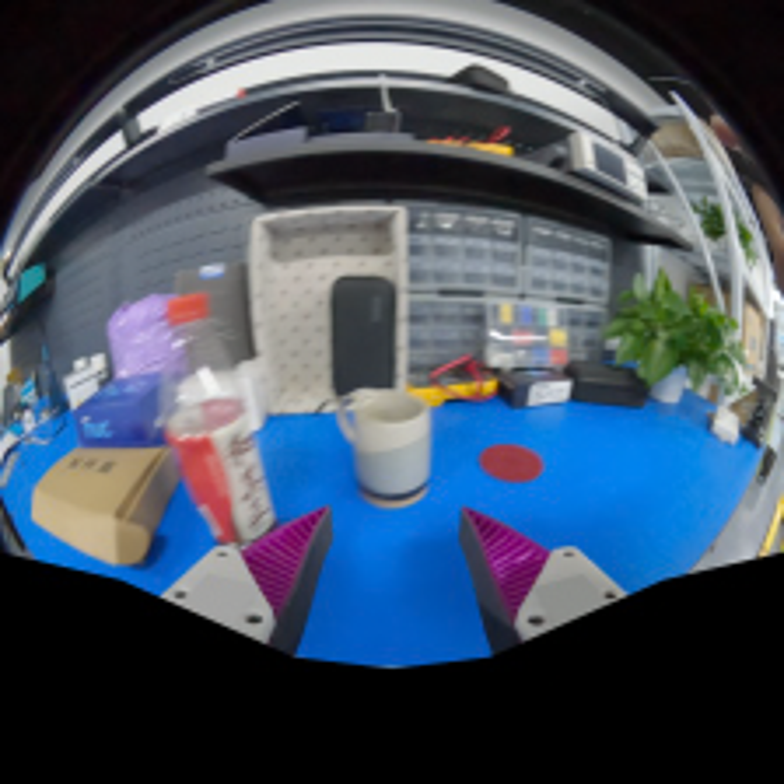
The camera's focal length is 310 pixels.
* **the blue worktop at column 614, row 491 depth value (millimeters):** 297
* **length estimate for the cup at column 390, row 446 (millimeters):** 118
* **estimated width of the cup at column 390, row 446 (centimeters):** 7.7
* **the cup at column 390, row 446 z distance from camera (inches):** 11.2
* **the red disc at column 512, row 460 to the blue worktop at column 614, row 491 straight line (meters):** 0.154
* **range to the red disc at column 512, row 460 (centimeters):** 38.8
